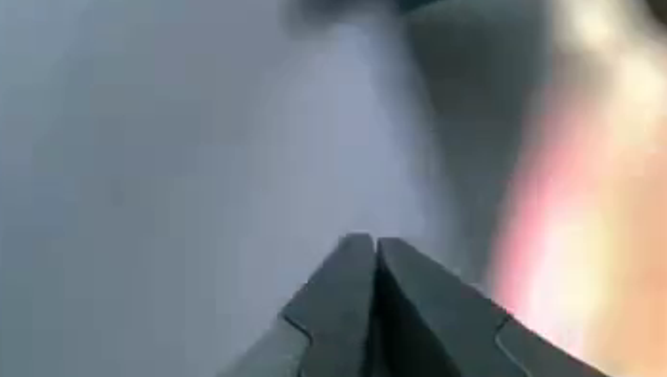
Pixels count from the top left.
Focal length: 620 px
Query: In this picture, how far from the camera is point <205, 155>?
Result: 14.5 cm
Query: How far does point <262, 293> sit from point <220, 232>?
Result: 1.7 cm
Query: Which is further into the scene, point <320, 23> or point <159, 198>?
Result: point <320, 23>
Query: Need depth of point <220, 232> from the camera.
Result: 13.9 cm
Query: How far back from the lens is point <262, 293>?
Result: 13.7 cm
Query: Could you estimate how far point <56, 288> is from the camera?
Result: 12.2 cm
